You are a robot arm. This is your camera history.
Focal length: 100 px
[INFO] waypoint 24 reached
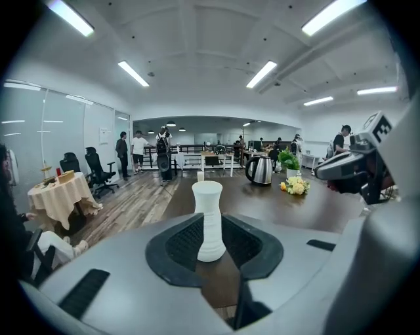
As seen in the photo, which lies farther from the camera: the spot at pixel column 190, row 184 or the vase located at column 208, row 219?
The spot at pixel column 190, row 184
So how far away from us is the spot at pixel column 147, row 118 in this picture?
About 3.08 m
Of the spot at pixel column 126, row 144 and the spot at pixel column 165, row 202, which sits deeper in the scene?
The spot at pixel column 126, row 144
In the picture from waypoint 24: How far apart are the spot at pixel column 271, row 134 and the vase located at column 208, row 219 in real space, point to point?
About 5.77 m
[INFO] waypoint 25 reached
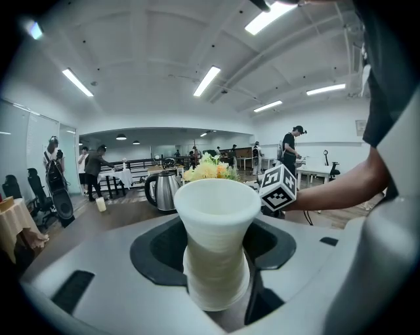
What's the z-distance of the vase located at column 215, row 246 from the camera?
About 0.06 m
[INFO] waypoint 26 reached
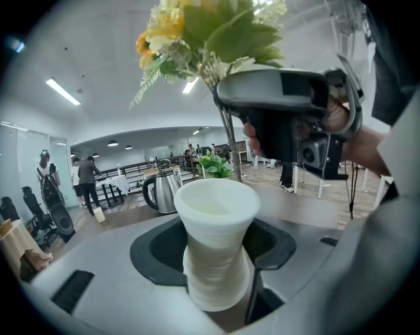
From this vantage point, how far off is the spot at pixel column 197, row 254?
About 0.07 m
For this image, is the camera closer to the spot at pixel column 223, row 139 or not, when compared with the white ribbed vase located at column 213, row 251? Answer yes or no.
No
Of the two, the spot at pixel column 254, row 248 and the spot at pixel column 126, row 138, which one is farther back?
The spot at pixel column 126, row 138
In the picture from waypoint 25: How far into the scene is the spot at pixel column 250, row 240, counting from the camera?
About 0.07 m
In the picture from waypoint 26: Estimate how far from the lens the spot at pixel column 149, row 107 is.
About 2.67 m
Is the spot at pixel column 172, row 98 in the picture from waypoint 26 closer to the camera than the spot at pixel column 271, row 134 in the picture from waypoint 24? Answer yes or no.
Yes
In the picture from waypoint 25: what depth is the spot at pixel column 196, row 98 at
About 3.39 m
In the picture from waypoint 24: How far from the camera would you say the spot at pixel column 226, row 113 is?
About 3.37 m
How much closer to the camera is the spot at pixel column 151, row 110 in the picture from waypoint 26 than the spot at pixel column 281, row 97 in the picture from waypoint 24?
0.60 m
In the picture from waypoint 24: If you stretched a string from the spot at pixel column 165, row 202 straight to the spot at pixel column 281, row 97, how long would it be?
About 5.65 m
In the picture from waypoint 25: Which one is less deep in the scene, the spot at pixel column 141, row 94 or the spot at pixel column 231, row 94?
The spot at pixel column 141, row 94
